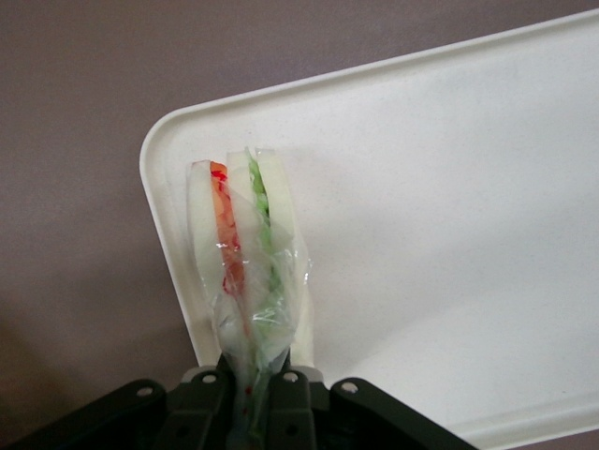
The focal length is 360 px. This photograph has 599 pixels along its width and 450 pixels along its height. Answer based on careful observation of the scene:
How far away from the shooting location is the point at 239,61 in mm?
215

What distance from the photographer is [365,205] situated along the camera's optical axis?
0.755ft

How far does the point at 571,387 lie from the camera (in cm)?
25.6

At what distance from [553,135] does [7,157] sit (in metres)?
0.338

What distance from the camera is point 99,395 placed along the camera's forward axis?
0.819 feet

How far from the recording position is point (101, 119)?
21.9 centimetres

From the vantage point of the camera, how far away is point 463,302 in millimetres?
243

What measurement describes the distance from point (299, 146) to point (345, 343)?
13.3 cm

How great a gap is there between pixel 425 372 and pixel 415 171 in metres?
0.139

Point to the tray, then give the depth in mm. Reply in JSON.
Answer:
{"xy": [449, 187], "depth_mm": 230}

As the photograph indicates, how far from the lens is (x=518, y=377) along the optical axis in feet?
0.833

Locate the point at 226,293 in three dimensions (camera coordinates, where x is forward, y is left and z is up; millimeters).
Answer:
(151, 32, -27)

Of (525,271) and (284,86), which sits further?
(525,271)

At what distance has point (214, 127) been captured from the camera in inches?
8.61

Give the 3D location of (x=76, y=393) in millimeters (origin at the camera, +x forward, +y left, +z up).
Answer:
(249, 156, -113)

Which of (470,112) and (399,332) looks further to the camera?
(399,332)

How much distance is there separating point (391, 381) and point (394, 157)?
15.2cm
